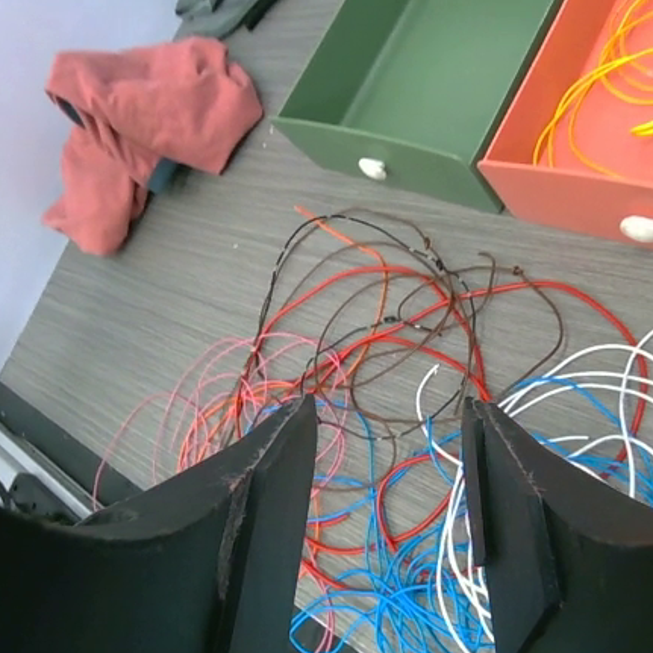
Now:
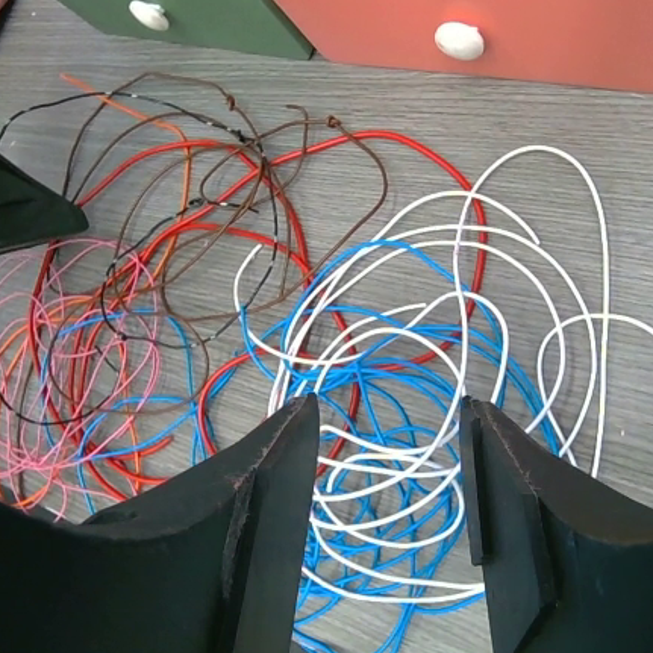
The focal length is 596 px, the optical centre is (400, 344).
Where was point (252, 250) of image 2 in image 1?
[434, 366]
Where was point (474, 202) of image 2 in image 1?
[639, 356]
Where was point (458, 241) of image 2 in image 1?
[623, 388]
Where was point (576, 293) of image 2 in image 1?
out of view
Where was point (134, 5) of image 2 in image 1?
[362, 161]
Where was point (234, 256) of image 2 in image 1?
[418, 369]
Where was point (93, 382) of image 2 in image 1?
hidden
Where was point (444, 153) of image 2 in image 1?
[613, 310]
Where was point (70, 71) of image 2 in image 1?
[290, 195]
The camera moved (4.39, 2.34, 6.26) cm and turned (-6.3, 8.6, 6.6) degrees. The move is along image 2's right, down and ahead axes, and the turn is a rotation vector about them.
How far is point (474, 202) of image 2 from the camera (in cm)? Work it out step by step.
Same point in image 1: (639, 356)
Lens distortion: small
With the camera's turn undone = (639, 356) rotated by (6.3, -8.6, -6.6) degrees = (538, 270)
Disparity in y = 270 - 202 = 68 px
Pixels from centre = 270 - 344 = -74 px
Depth = (focal length * move down - pixels from centre * move ahead) / disparity = (596 * 2.34 - (-74) * 6.26) / 68 = (1394.64 - (-463.24)) / 68 = 1857.88 / 68 = 27.3 cm
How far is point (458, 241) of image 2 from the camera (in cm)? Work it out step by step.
Same point in image 1: (623, 388)
Lens distortion: small
With the camera's turn undone = (623, 388) rotated by (6.3, -8.6, -6.6) degrees = (526, 302)
Disparity in x = 526 - 458 = 68 px
Pixels from centre = 526 - 400 = 126 px
Depth = (focal length * move right - pixels from centre * move ahead) / disparity = (596 * 4.39 - 126 * 6.26) / 68 = (2616.44 - 788.76) / 68 = 1827.68 / 68 = 26.9 cm
